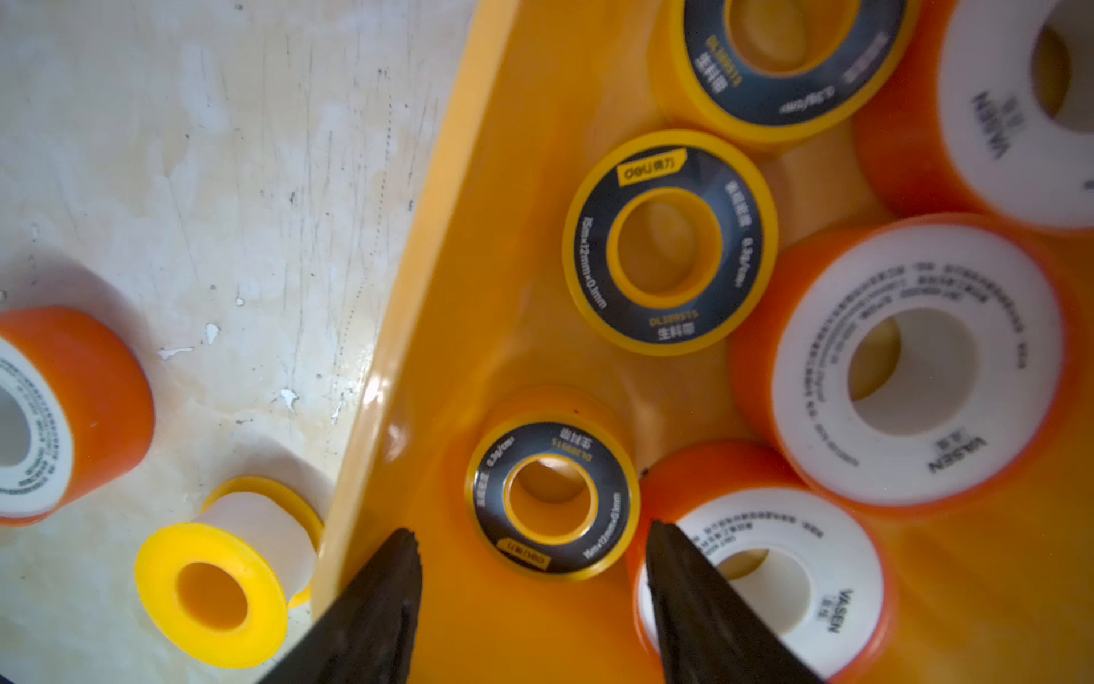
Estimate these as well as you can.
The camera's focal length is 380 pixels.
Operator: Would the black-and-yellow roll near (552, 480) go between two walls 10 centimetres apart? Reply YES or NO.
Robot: YES
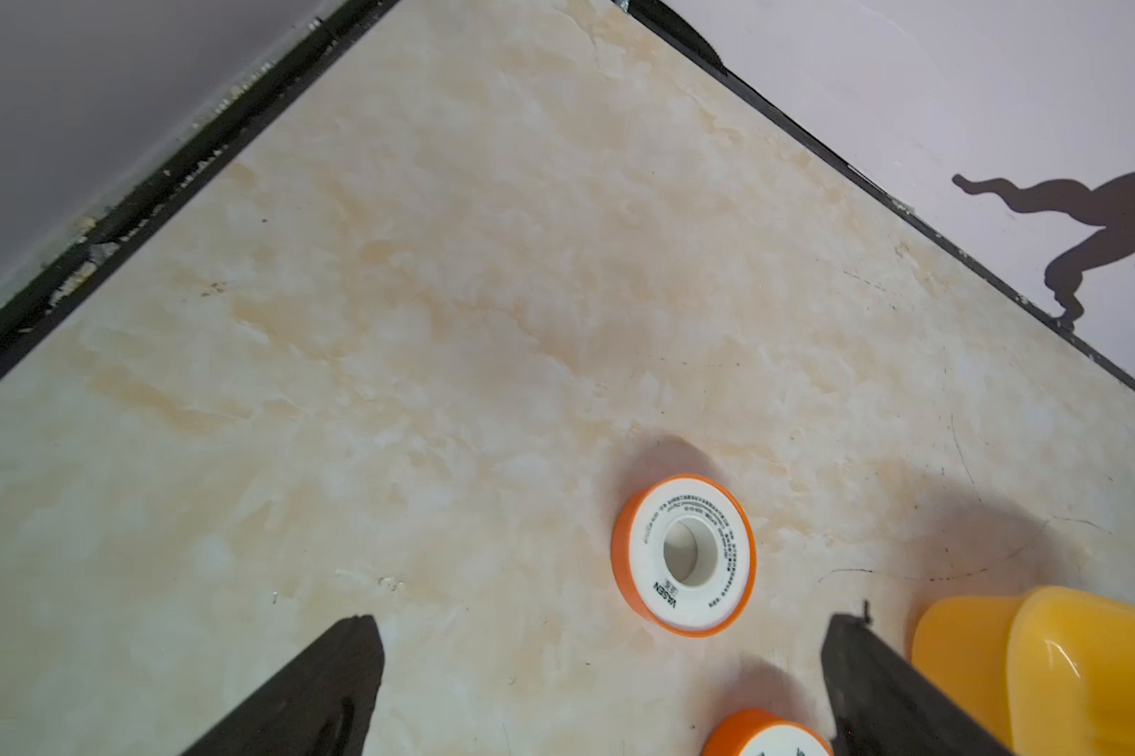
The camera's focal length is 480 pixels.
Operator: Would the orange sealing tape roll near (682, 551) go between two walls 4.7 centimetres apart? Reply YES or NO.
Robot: NO
